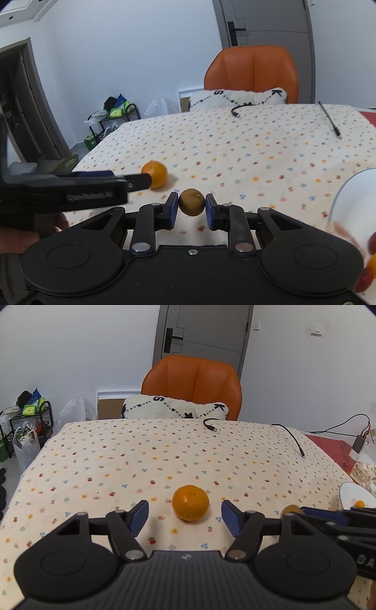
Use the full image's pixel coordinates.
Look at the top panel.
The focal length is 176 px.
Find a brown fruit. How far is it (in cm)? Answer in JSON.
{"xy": [192, 201], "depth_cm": 12.4}
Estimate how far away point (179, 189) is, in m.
0.235
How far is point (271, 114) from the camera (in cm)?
36.9
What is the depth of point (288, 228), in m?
0.070
